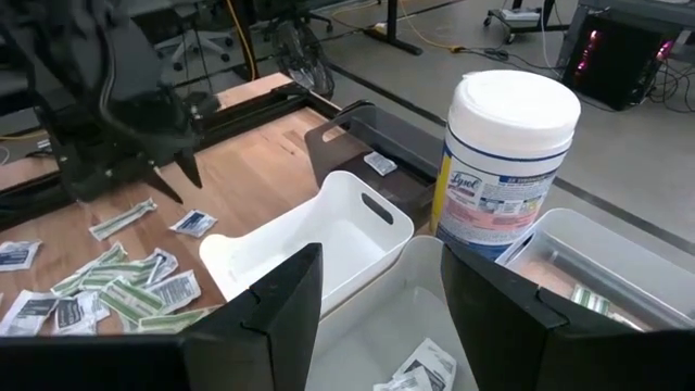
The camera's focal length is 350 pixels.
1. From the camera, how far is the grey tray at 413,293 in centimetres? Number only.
39.7
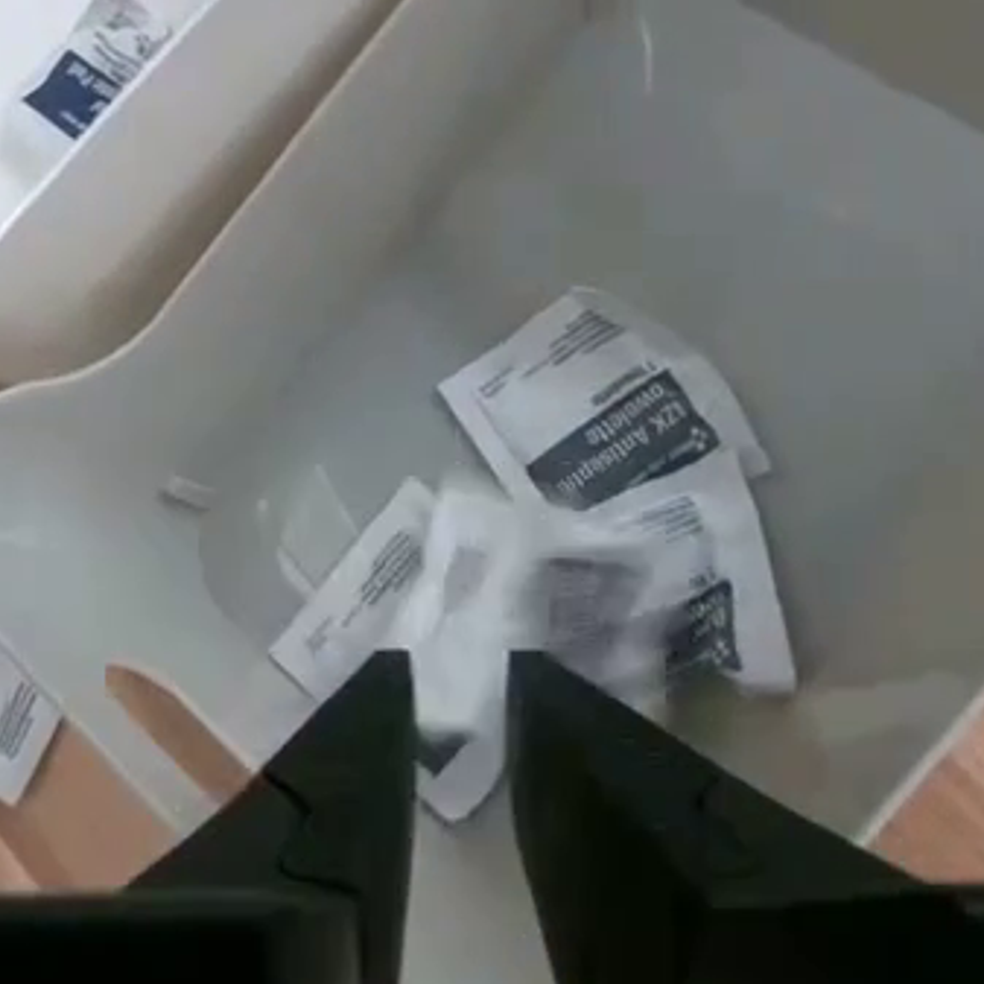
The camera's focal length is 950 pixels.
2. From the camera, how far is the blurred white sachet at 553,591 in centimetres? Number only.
19.2
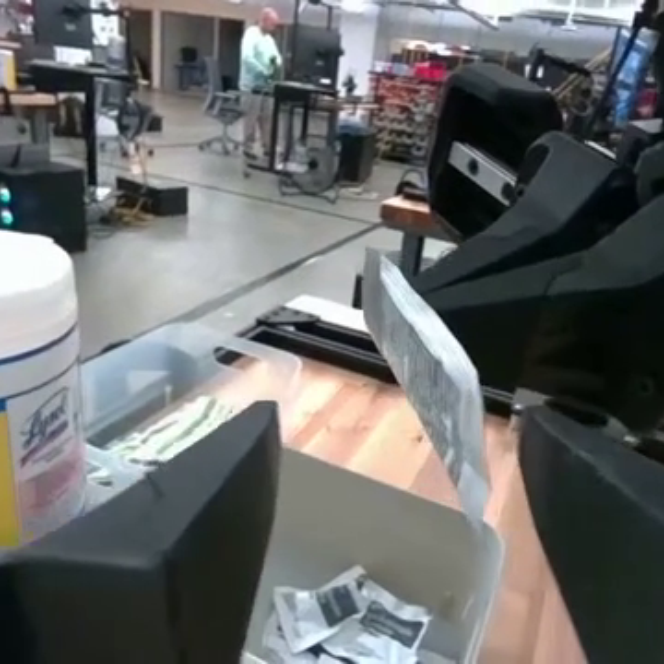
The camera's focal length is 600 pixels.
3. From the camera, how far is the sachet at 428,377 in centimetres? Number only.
10.7
